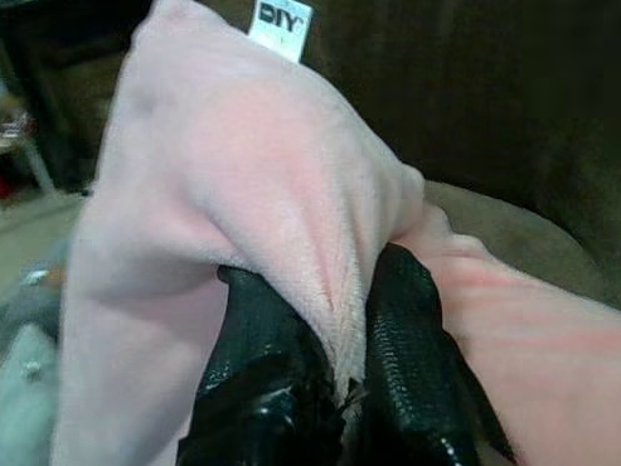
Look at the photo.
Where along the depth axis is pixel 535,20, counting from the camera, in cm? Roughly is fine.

55 cm

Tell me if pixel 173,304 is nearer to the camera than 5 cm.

No

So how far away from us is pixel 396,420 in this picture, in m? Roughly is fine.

0.06 m

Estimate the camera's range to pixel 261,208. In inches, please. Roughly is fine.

3 in

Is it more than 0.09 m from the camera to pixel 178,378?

Yes

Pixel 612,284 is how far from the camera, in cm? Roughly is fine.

44 cm

